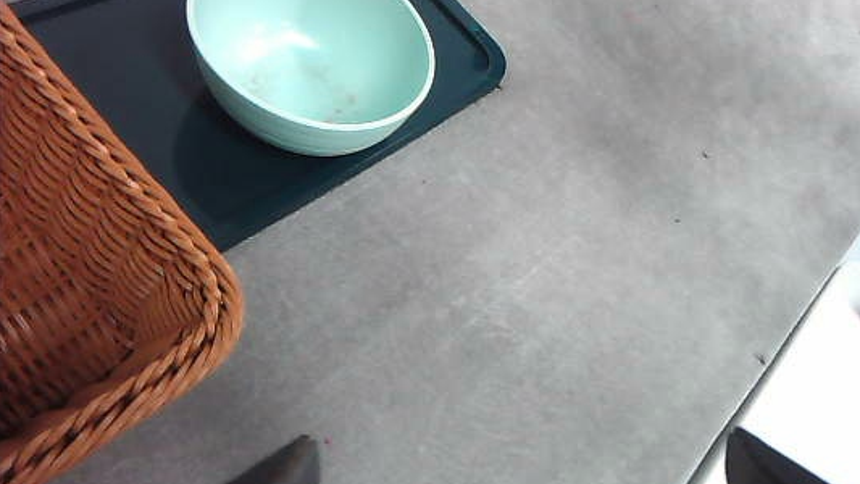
Prompt: Before grasping the plate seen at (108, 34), what lateral and vertical alignment move is needed in cm?
Response: left 21.8 cm, up 5.5 cm

Prompt: Find the gripper displacement, left-right and up-down in the camera view, that aligns it with the bowl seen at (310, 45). Answer in cm.
Response: left 12.5 cm, up 4.7 cm

Prompt: How much does the wrist need to advance for the fingertips to be even with the bowl in cm?
Response: 33.9 cm

Prompt: How much does the wrist need to advance for the fingertips to be even with the plate in cm?
Response: 29.9 cm

